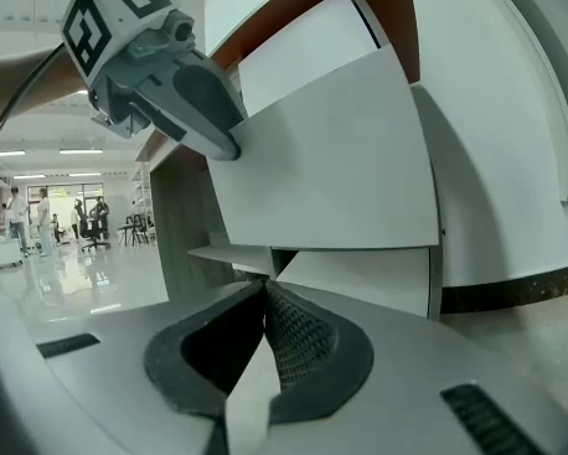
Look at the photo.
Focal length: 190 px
How far is the point at (304,77) from where the picture was taken? Use a full sentence.

The image puts the point at (304,77) at a depth of 6.9 inches.

How far away from the viewer does the point at (289,274) sit? Use a full sentence.

The camera sees the point at (289,274) at a depth of 10.9 inches.

Compute the depth difference, the point at (417,76) minus the point at (274,127). Use a full sentence.

The difference in camera distance, the point at (417,76) minus the point at (274,127), is 8.8 inches.

How far back from the lens is the point at (409,72)? Use a full sentence.

The point at (409,72) is at a depth of 13.3 inches.

How far is the point at (257,98) from where the picture was taken? Use a full sentence.

Measured from the camera, the point at (257,98) is 8.8 inches away.

What is the distance between the camera and the point at (372,176)? Use a full sentence.

Seen from the camera, the point at (372,176) lies at a depth of 4.4 inches.

